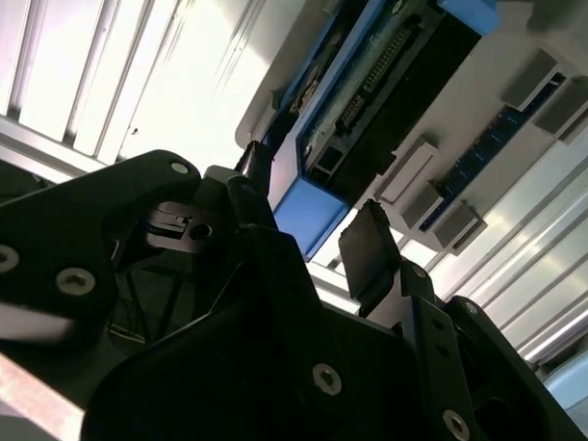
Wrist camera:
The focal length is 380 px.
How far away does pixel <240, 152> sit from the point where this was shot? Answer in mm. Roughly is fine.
roughly 292 millimeters
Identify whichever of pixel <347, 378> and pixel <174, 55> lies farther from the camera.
pixel <174, 55>
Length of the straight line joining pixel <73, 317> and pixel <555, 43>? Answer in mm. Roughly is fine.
roughly 155 millimeters
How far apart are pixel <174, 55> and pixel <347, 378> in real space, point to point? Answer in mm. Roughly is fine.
roughly 250 millimeters
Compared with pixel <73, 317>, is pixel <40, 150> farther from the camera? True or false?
true
